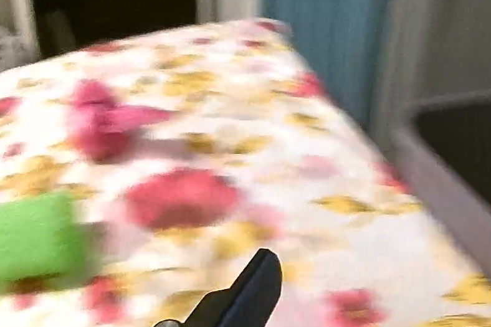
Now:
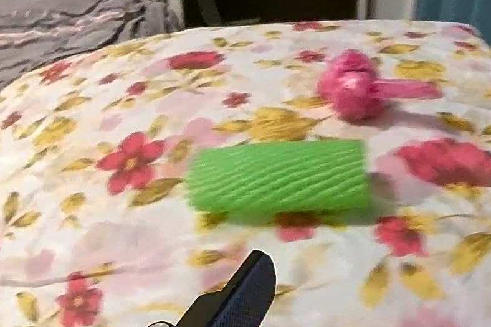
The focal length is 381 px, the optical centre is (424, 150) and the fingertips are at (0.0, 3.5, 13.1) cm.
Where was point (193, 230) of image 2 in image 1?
out of view
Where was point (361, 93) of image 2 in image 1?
[91, 130]
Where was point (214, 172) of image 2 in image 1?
out of view
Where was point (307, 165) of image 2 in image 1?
[17, 228]
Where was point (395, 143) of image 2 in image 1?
[127, 182]
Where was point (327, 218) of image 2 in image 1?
[52, 282]
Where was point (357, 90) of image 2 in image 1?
[88, 127]
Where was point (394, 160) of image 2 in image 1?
[120, 204]
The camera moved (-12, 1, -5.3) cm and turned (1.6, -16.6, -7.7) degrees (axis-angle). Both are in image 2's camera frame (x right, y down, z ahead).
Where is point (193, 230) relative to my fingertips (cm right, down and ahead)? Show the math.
In image 1: out of view, so can't triangulate
Depth by eye ≈ 20.8 cm
Right of the camera ≈ -14.9 cm
Down from the camera ≈ 5.2 cm
From the fingertips = (right, down, depth) - fingertips = (-14.9, 5.2, 20.8) - (0.0, 3.5, 13.1) = (-14.9, 1.7, 7.7) cm
Between the fingers? no
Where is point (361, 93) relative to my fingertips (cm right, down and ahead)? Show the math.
In image 1: (91, 130)
Lens distortion: too large to triangulate
Depth by eye ≈ 30.7 cm
Right of the camera = (x - centre x) × depth / focal length = (361 - 424) × 30.7 / 381 = -5.1 cm
Down from the camera = (y - centre y) × depth / focal length = (93 - 150) × 30.7 / 381 = -4.6 cm
From the fingertips = (right, down, depth) - fingertips = (-5.1, -4.6, 30.7) - (0.0, 3.5, 13.1) = (-5.1, -8.1, 17.6) cm
Between the fingers? no
